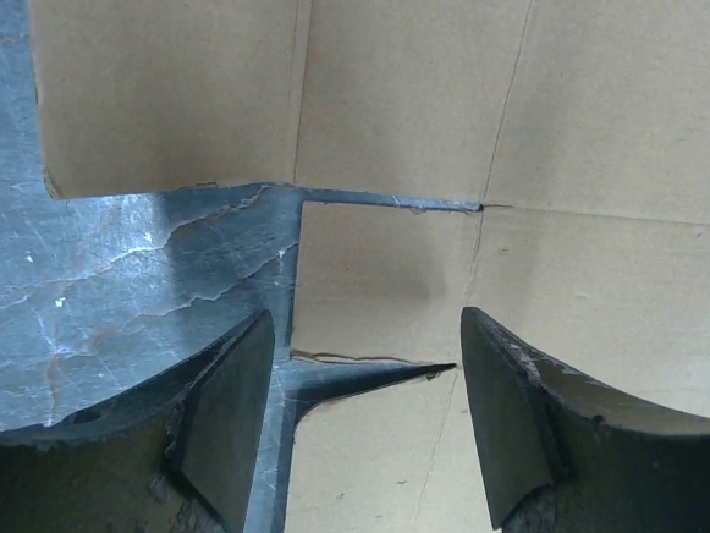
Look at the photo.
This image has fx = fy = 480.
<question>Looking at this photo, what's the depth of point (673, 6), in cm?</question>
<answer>13.9cm</answer>
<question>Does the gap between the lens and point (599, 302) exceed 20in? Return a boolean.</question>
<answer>False</answer>
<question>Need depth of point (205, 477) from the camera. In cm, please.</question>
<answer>8.8cm</answer>
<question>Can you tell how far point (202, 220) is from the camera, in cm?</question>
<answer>13.5cm</answer>
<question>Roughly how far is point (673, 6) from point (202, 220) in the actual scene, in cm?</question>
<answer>15.4cm</answer>
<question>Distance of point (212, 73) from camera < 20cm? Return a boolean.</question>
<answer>True</answer>
